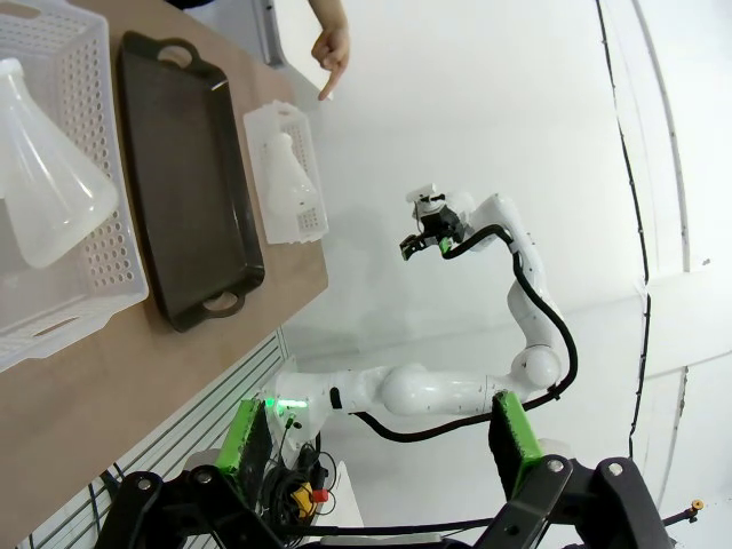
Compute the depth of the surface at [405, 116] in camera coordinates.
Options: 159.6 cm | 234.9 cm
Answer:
159.6 cm
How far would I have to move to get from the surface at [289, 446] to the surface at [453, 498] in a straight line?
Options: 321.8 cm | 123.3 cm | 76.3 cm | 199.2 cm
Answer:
123.3 cm
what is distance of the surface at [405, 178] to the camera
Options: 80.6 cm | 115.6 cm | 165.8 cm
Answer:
165.8 cm
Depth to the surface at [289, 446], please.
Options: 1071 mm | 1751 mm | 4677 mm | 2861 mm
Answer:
1071 mm
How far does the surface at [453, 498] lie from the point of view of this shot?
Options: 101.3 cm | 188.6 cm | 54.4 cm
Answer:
188.6 cm
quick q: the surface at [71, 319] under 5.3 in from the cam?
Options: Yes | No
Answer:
No
